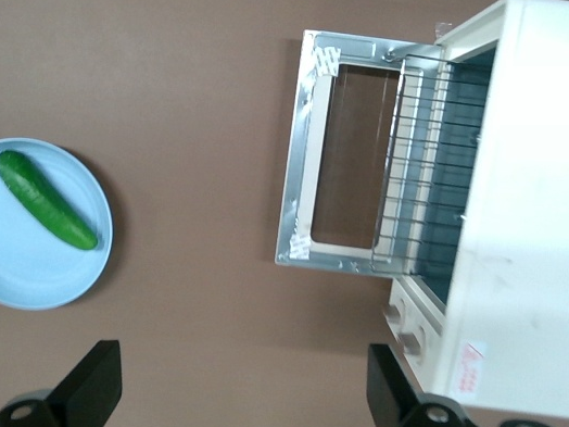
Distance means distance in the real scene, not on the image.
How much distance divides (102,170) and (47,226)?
0.320 feet

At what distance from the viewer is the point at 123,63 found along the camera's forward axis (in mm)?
523

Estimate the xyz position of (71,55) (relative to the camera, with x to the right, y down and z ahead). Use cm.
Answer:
(-27.2, -20.1, 51.9)

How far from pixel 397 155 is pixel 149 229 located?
340 millimetres

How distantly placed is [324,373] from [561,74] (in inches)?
18.32

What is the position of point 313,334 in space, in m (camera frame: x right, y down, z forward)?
(0.040, 0.169, 0.594)

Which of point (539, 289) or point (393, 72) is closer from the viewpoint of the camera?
point (539, 289)

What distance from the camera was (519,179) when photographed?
1.136ft

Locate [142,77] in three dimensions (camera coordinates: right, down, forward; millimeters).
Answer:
(-182, -174, 527)

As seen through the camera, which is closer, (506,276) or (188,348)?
(506,276)

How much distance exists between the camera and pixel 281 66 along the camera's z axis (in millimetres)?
532

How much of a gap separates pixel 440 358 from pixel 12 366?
576 mm

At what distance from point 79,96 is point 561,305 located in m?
0.58

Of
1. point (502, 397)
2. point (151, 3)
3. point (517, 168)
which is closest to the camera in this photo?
point (517, 168)

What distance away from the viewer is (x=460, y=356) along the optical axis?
37.8 centimetres

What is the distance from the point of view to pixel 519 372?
381 mm

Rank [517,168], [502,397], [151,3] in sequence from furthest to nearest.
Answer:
[151,3]
[502,397]
[517,168]

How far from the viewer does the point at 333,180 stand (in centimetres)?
56.1

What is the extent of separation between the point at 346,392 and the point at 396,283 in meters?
0.19

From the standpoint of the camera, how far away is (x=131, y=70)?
524 millimetres

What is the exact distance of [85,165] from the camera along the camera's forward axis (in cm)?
54.3

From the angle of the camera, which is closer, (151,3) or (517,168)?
(517,168)

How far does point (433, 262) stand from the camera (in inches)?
19.95
